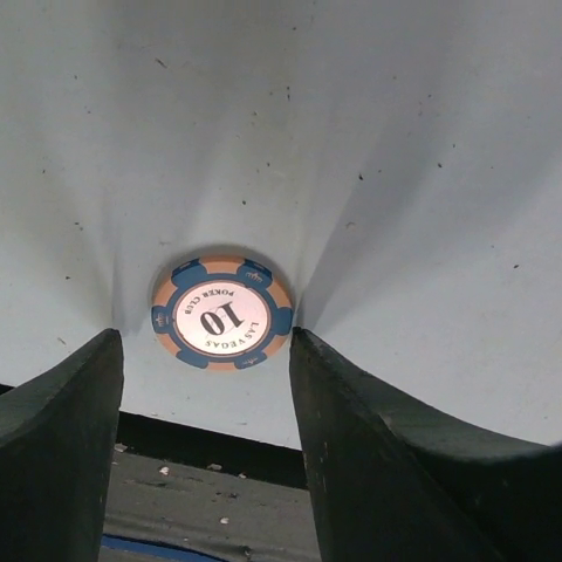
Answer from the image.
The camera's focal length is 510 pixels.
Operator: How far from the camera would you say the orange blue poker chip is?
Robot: 0.142 metres.
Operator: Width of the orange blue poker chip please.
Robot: 0.040 metres.
